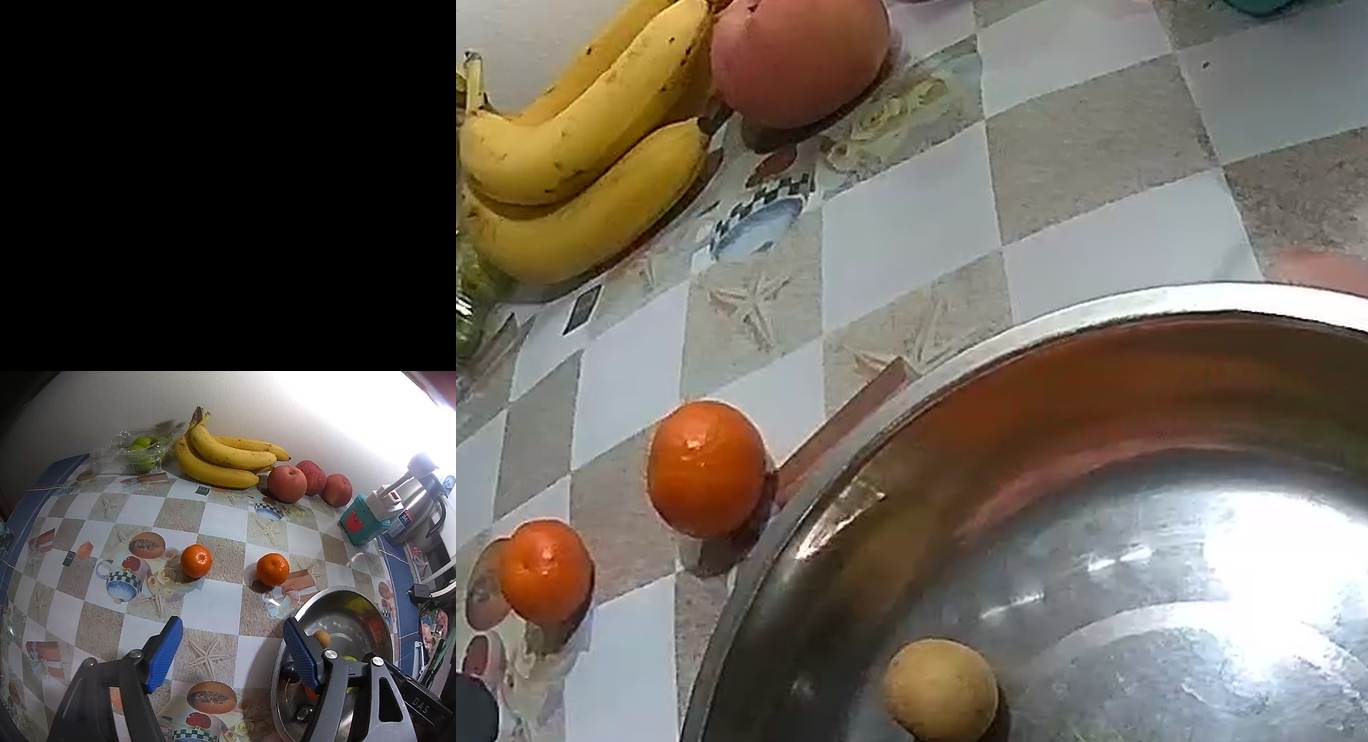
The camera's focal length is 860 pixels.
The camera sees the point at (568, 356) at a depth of 37.7 cm.
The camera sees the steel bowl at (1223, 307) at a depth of 16.6 cm.
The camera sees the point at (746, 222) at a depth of 33.8 cm.
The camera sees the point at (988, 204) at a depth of 26.4 cm.
